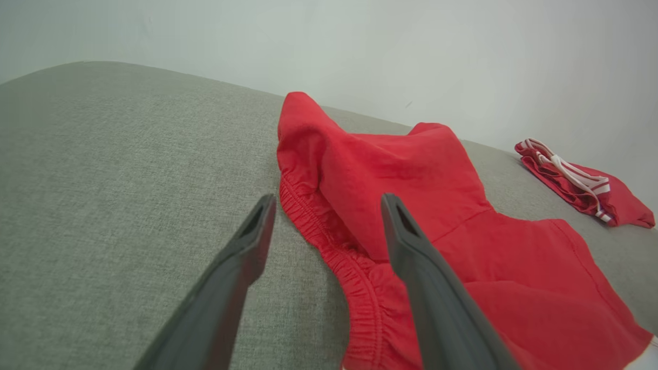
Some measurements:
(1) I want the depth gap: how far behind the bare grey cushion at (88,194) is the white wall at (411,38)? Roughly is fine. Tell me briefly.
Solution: Depth difference is 34 centimetres.
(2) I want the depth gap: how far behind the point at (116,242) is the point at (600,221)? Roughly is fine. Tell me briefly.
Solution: Depth difference is 19 centimetres.
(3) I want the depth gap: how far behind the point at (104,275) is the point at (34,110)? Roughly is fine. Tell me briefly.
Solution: Depth difference is 8 centimetres.
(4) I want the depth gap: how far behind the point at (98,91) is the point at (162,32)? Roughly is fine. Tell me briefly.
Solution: Depth difference is 20 centimetres.
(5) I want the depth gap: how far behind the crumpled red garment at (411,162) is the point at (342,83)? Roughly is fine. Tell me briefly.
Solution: Depth difference is 35 centimetres.
